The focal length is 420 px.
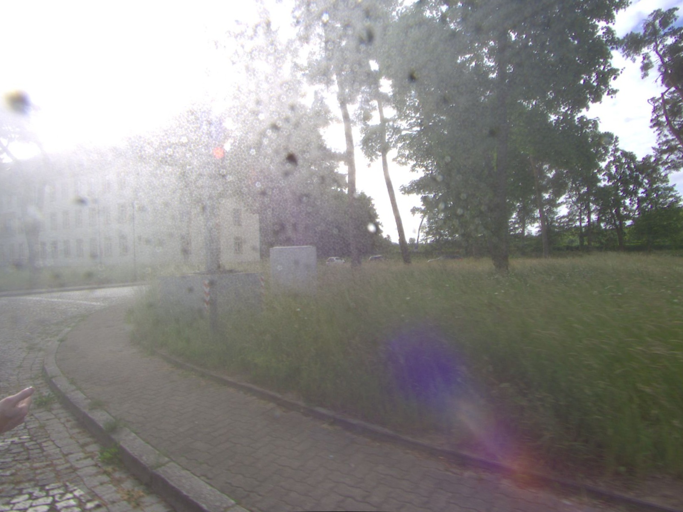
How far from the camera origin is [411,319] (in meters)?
4.60

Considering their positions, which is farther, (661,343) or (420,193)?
(420,193)

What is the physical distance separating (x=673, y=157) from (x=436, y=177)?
4008 cm

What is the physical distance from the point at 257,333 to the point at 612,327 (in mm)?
4126

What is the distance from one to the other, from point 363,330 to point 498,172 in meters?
14.0

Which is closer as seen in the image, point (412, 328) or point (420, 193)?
point (412, 328)

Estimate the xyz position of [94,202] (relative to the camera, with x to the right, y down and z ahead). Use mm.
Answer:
(-29435, -6114, 49854)

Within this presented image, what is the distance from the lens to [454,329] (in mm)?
3990

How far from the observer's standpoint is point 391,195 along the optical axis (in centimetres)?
3303

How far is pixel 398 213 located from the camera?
1287 inches

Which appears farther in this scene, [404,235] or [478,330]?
[404,235]

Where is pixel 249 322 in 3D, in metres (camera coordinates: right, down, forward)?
(-1.29, 0.90, 5.85)

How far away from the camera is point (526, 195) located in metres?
18.1

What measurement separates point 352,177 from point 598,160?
9.93 meters

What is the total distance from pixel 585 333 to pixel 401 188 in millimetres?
15902

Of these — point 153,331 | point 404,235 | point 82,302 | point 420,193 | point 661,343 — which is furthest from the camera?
point 404,235

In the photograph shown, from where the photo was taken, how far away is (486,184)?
54.8ft

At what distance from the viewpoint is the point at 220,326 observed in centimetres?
609

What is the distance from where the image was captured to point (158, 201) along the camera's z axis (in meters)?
44.7

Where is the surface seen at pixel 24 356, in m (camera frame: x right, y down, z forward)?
(-5.38, 1.64, 7.06)

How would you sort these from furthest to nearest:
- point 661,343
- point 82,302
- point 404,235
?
point 404,235 → point 82,302 → point 661,343

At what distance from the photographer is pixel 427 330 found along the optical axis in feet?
14.9

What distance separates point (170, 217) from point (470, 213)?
1429 inches
